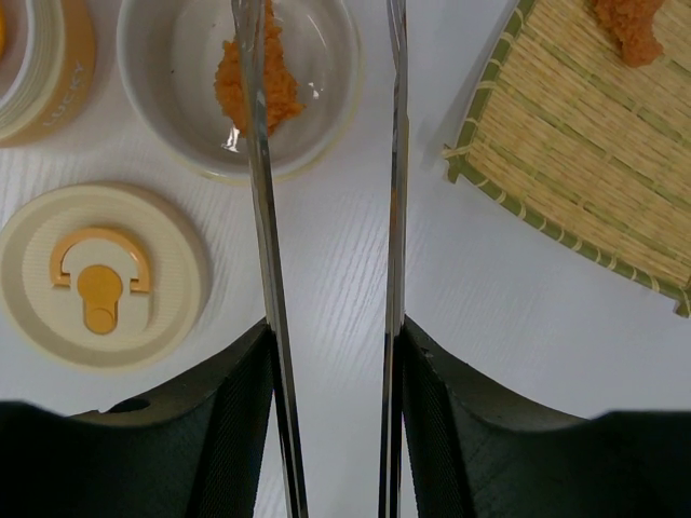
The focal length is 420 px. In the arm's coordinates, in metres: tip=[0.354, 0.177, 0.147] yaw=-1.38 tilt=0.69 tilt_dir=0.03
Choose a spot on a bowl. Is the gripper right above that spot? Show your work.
Bowl: at (171, 40)
Going straight down, the gripper lands at: (311, 256)
Error right in the image ≈ -0.075 m
Error up in the image ≈ 0.120 m
Image right, in the arm's axes = (cos(yaw), sin(yaw)) = (cos(-1.38), sin(-1.38)) = (0.190, -0.982)
Image up, in the arm's axes = (-sin(yaw), cos(yaw)) = (0.982, 0.190)
Move = error right × image right + error up × image up = -0.075 × (0.190, -0.982) + 0.120 × (0.982, 0.190) = (0.104, 0.096) m
Target = tip + move = (0.354, 0.177) + (0.104, 0.096) = (0.458, 0.273) m
Distance to move = √(0.104² + 0.096²) = 0.142 m
Lined up (within 0.02 m)? 0.142 ≥ 0.02, so no
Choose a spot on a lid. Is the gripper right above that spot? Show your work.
Lid: at (104, 277)
Going straight down, the gripper lands at: (311, 256)
Error right in the image ≈ -0.122 m
Error up in the image ≈ -0.009 m
Image right, in the arm's axes = (cos(yaw), sin(yaw)) = (cos(-1.38), sin(-1.38)) = (0.190, -0.982)
Image up, in the arm's axes = (-sin(yaw), cos(yaw)) = (0.982, 0.190)
Move = error right × image right + error up × image up = -0.122 × (0.190, -0.982) + (-0.009) × (0.982, 0.190) = (-0.032, 0.118) m
Target = tip + move = (0.354, 0.177) + (-0.032, 0.118) = (0.322, 0.295) m
Distance to move = √((-0.032)² + 0.118²) = 0.122 m
Lined up (within 0.02 m)? 0.122 ≥ 0.02, so no
